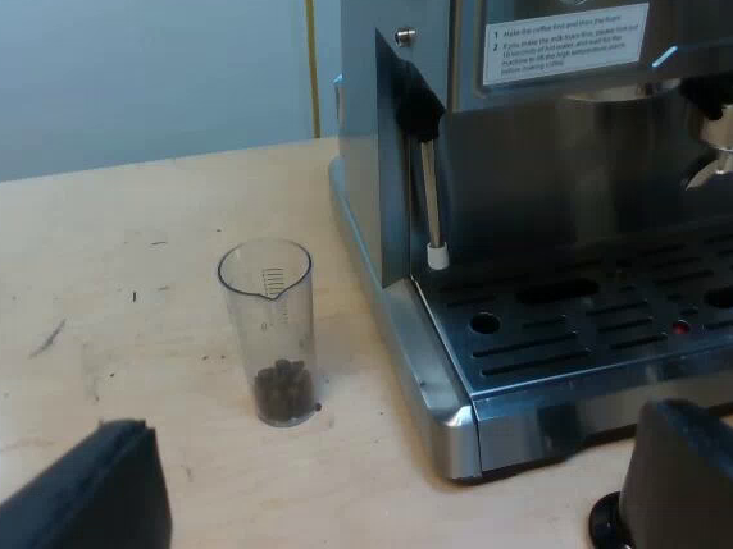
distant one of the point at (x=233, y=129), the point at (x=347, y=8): the point at (x=233, y=129)
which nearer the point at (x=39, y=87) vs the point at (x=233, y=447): the point at (x=233, y=447)
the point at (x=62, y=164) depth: 1.122m
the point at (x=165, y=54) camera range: 1.071m
